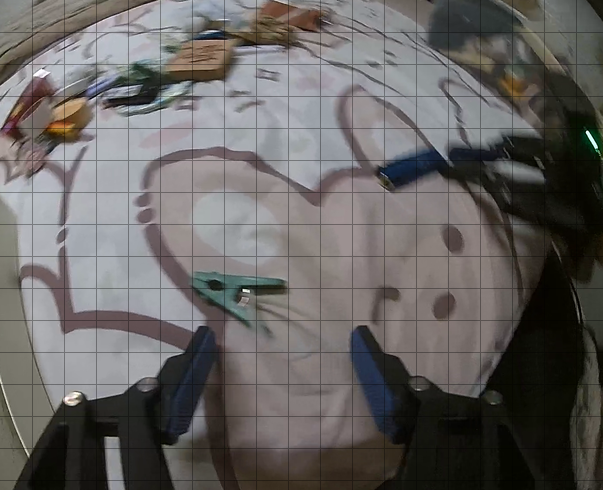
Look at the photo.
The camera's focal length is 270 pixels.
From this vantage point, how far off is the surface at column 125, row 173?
roughly 0.175 m

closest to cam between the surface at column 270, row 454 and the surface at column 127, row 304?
the surface at column 270, row 454

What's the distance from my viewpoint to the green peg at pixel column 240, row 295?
roughly 0.143 m

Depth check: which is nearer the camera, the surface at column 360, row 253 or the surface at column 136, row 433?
the surface at column 136, row 433

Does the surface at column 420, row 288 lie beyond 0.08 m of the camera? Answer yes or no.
yes

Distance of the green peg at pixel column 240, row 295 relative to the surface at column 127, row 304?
roughly 0.070 m

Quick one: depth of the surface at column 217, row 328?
roughly 0.134 m

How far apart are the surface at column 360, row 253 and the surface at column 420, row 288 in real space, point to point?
roughly 0.048 m

